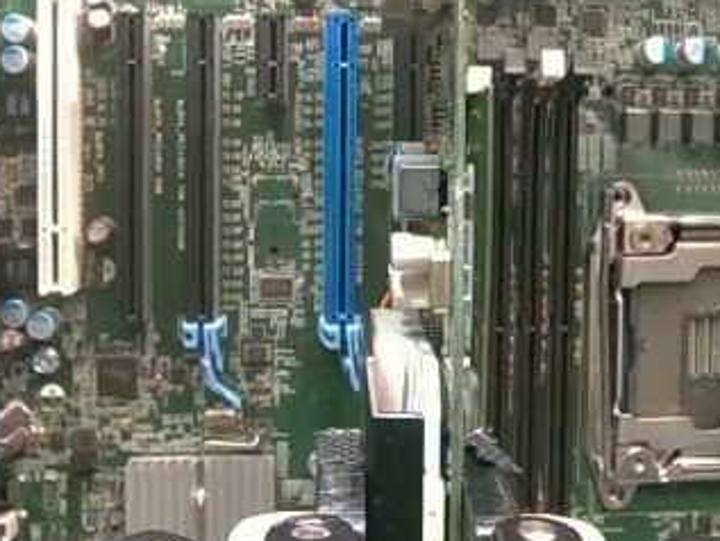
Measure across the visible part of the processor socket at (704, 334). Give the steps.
True size ≈ 8.4 cm
Endpoints: (704, 214), (704, 480)
Size in pixels = 480 - 214 = 266 px
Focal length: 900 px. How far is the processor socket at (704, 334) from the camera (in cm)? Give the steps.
Distance = focal length × true size / size in pixels = 900 × 8.4 / 266 = 28.4 cm
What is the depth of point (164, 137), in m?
0.27
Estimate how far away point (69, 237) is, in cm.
25.5
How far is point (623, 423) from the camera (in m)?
0.28
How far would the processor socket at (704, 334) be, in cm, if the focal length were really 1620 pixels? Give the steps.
Distance = focal length × true size / size in pixels = 1620 × 8.4 / 266 = 51.2 cm
